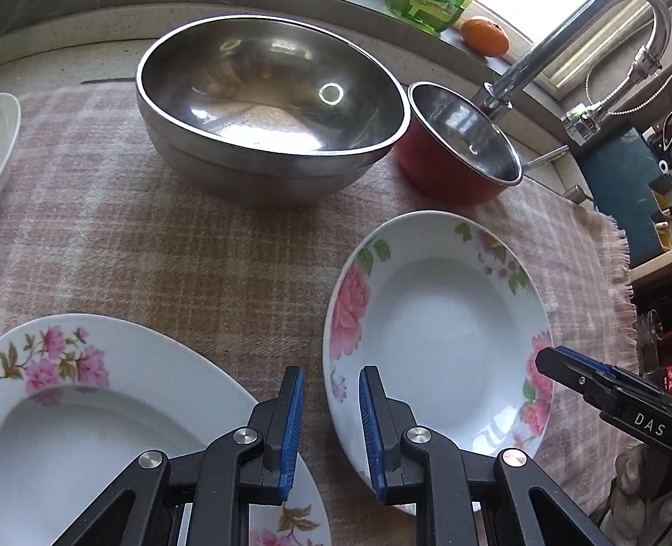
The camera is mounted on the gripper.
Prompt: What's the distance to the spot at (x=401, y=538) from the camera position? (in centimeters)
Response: about 13.4 cm

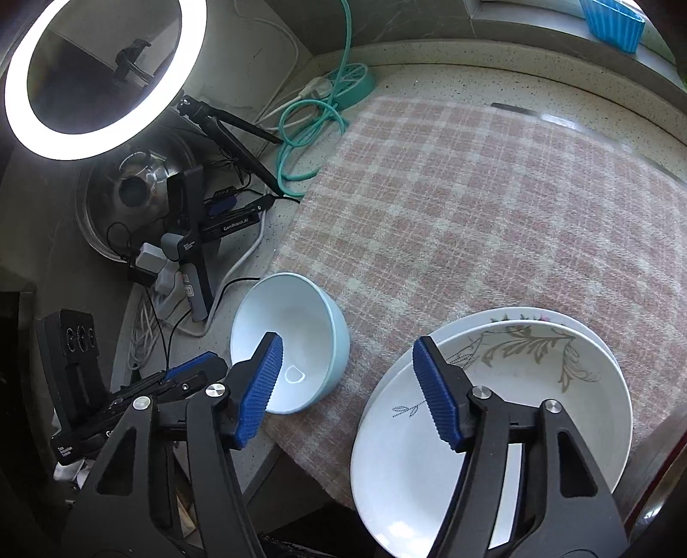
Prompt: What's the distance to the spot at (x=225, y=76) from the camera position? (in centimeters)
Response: about 34.2 cm

